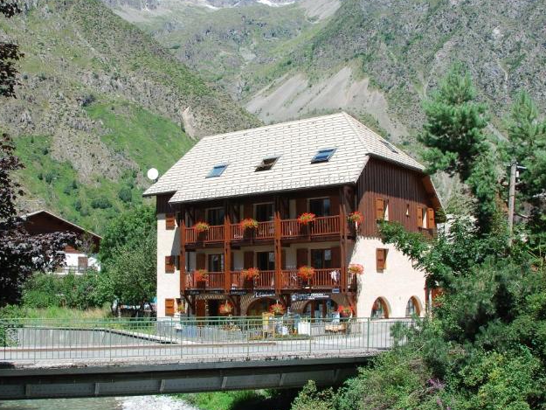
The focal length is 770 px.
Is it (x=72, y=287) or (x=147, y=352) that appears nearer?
(x=147, y=352)

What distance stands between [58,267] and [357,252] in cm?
2483

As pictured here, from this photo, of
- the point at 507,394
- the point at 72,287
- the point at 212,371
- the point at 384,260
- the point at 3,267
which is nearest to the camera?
the point at 3,267

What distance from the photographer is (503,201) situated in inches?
1239

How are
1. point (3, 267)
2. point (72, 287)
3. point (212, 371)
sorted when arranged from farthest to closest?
point (72, 287)
point (212, 371)
point (3, 267)

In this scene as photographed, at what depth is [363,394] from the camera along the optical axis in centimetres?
2375

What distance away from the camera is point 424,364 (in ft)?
76.2

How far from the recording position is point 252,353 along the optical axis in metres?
24.2

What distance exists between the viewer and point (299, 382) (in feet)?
84.1

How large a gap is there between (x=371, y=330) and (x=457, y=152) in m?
9.10

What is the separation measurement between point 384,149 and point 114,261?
2580cm

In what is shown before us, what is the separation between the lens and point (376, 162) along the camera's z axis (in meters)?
41.5

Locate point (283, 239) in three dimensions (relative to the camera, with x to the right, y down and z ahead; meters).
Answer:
(0.55, 1.84, 40.85)

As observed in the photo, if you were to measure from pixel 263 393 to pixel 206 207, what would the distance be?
16.6 m

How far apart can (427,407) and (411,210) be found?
80.1 feet

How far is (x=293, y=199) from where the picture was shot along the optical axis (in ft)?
136

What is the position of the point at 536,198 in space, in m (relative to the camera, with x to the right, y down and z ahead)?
(10.88, -0.27, 32.21)

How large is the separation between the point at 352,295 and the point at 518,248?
1236cm

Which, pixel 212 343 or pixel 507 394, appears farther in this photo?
pixel 212 343

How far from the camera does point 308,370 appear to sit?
25.7 m

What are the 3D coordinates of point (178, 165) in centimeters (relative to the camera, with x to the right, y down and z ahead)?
(-627, -261, 5078)

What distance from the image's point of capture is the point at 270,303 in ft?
138
